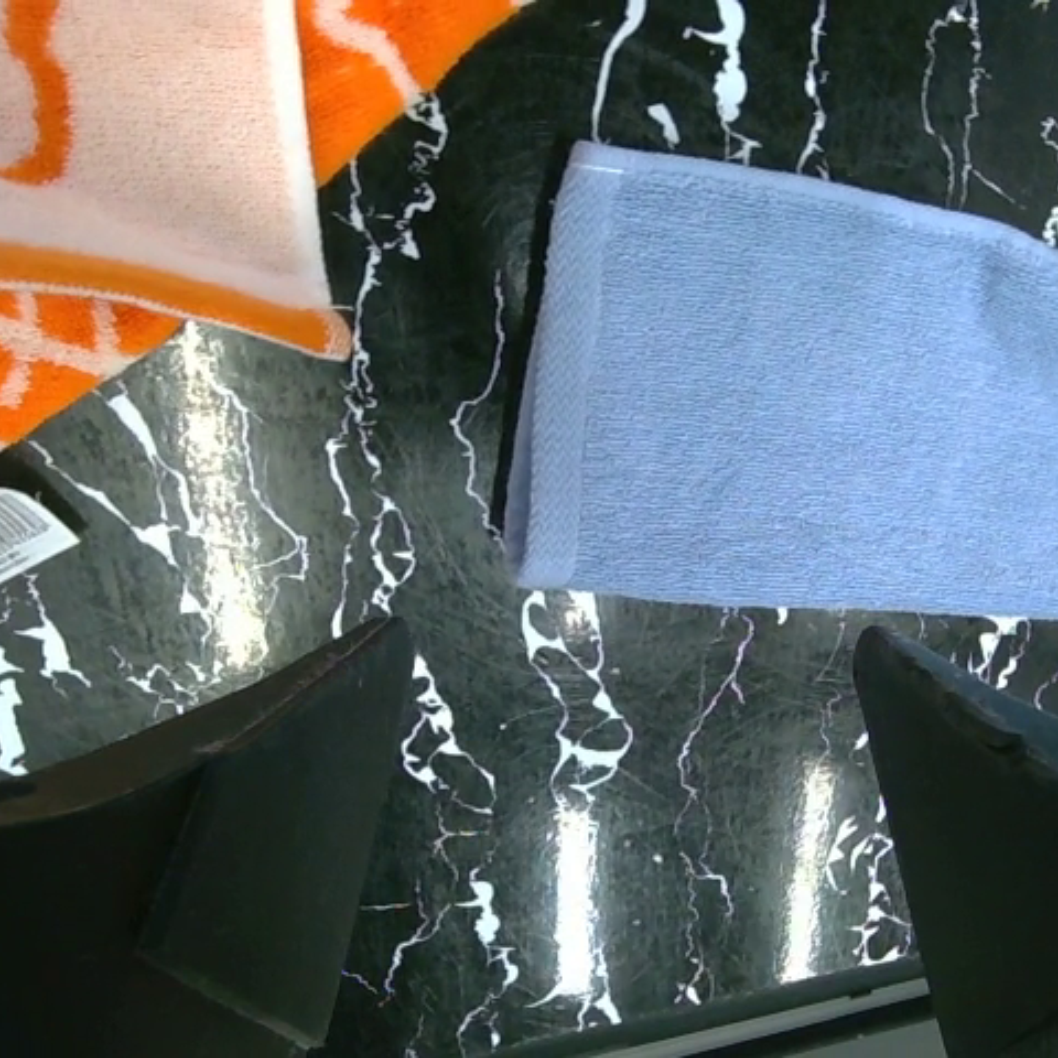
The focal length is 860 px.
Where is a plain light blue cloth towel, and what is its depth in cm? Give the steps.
Location: (810, 391)
Opposite edges: (921, 612), (960, 214)
Size in pixels = √((960 − 921)² + (612 − 214)²) = 400 px
True size ≈ 12.5 cm
Depth = focal length × true size / size in pixels = 860 × 12.5 / 400 = 26.9 cm
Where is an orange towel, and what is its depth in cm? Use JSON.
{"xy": [135, 148], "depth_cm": 18.0}
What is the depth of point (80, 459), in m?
0.21
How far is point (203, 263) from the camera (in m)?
0.18
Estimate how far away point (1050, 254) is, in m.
0.25
